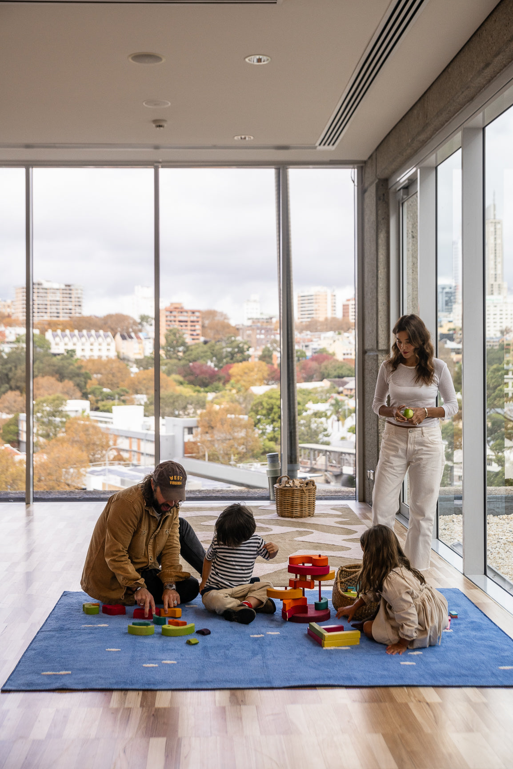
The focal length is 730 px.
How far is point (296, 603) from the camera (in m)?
3.451
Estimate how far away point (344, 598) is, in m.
3.518
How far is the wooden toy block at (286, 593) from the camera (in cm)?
347.9
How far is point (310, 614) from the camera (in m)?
3.377
